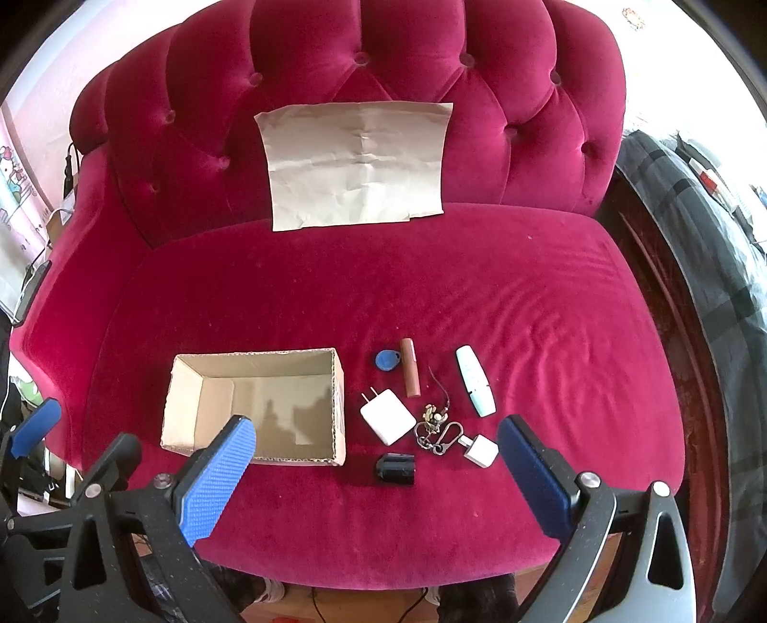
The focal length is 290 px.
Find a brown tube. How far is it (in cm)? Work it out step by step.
Position in the image: (406, 347)
Opposite edges: (405, 338), (414, 396)
Size in the image = √((414 − 405)² + (396 − 338)²) = 59 px
True size ≈ 7.1 cm
Depth = focal length × true size / size in the image = 290 × 7.1 / 59 = 34.9 cm
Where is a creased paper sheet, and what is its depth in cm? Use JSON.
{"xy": [342, 163], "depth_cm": 43.9}
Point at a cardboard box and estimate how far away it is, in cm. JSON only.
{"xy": [291, 392], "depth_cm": 34.1}
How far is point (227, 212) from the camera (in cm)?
53.5
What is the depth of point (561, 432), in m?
0.307
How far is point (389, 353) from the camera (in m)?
0.355
